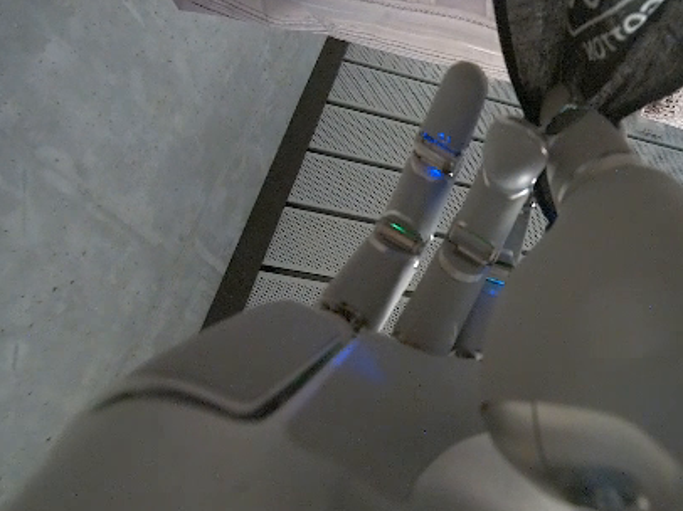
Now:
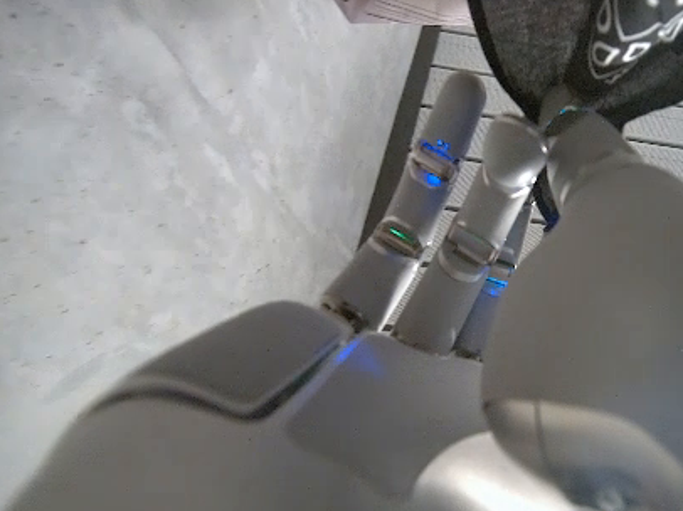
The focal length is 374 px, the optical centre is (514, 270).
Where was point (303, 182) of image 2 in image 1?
[138, 184]
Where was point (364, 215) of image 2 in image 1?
[243, 220]
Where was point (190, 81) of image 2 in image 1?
out of view
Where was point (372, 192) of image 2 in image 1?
[256, 194]
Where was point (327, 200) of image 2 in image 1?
[180, 204]
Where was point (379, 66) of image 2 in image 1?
[266, 56]
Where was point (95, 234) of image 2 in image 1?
out of view
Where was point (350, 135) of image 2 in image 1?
[219, 131]
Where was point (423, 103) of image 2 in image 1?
[327, 100]
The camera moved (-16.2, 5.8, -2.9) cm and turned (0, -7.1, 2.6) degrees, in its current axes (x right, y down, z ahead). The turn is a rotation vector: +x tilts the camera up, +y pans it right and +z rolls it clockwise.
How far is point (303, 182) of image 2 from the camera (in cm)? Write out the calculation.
Same point in image 1: (138, 184)
Lens distortion: small, but non-square pixels can throw off triangulation
Depth ≈ 82.0 cm
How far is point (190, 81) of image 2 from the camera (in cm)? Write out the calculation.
Same point in image 1: out of view, so can't triangulate
Depth ≈ 51.4 cm
